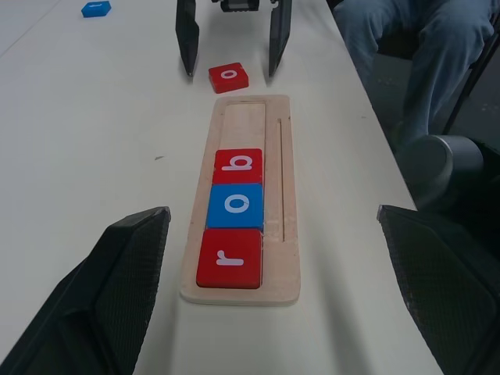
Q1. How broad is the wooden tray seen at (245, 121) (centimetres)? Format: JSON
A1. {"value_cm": 5.8}

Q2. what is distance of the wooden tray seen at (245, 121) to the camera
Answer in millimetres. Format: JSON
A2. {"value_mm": 230}

